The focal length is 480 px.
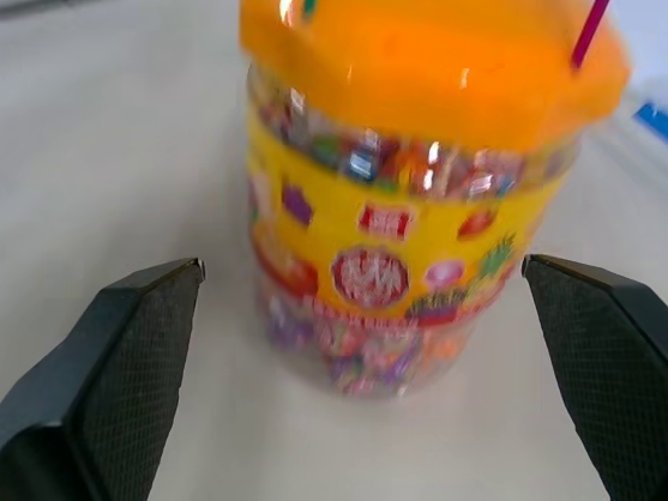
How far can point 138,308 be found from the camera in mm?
72

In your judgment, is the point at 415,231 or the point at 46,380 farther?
the point at 415,231

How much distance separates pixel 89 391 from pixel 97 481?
0.012 metres

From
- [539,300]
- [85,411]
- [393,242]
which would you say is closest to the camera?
[85,411]

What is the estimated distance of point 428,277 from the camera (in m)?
0.146

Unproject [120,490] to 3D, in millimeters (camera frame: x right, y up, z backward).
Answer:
(-29, -33, -65)

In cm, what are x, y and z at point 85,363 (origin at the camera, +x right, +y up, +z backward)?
(-3.2, -1.5, -6.1)

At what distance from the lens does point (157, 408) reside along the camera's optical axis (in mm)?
77

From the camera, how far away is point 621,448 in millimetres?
68

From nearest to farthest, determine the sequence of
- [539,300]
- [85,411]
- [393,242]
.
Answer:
[85,411] < [539,300] < [393,242]

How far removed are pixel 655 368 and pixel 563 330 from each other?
2.4cm

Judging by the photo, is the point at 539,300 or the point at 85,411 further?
the point at 539,300

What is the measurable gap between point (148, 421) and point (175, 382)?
1.3 cm

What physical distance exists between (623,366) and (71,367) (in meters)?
0.076

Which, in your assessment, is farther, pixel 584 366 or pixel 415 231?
pixel 415 231

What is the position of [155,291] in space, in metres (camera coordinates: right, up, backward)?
(-0.029, -0.007, -0.078)

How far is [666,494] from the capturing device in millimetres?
60

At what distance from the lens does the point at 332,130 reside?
12.4cm

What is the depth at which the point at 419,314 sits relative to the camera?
0.521ft

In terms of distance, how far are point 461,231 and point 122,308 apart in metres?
0.095

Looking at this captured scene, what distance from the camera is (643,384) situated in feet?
0.210

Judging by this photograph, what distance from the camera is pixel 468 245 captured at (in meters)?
0.139
